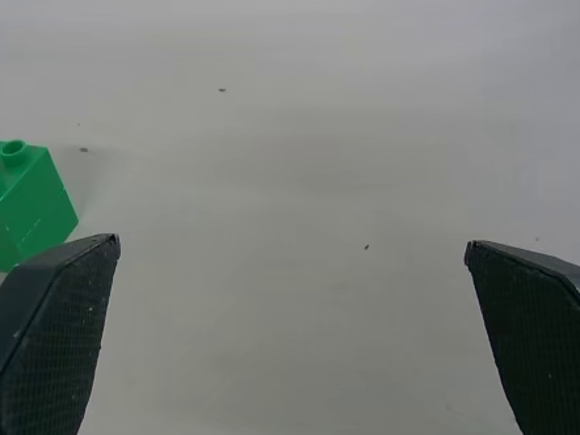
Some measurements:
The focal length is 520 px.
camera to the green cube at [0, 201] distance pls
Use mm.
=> 172
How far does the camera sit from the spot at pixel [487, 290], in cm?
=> 9.7
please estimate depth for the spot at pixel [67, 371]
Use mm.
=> 72
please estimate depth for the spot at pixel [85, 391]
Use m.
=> 0.080
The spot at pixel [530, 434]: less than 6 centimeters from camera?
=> no
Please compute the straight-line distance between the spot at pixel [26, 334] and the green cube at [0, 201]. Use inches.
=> 5.1
